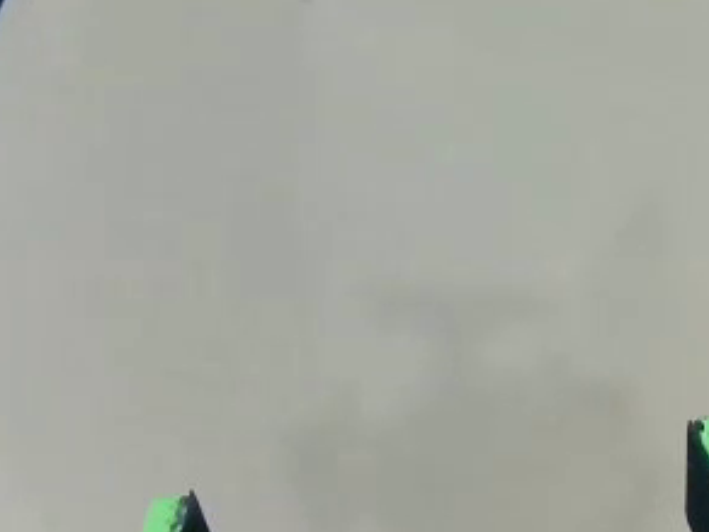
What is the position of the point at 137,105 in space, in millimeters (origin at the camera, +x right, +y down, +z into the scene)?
(-120, -87, 467)

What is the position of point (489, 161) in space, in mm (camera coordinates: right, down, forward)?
(68, -53, 436)

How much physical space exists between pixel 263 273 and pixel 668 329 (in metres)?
0.207

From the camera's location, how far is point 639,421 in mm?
412

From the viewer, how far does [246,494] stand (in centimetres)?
43.8

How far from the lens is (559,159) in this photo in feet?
1.412

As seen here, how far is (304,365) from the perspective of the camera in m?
0.440

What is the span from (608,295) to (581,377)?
4.3cm

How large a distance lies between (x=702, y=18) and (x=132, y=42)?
1.028ft

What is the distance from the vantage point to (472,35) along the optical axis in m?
0.443

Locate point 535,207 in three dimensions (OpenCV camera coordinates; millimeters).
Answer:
(90, -29, 430)

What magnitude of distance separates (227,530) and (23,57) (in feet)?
0.959

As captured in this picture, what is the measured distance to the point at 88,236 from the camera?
0.464 meters

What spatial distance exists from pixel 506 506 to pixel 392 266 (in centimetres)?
13.3

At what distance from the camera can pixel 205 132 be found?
46.0 cm

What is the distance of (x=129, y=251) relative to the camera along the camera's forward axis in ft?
1.508

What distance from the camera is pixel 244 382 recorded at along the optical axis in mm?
444

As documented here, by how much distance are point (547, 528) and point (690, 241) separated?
0.160m
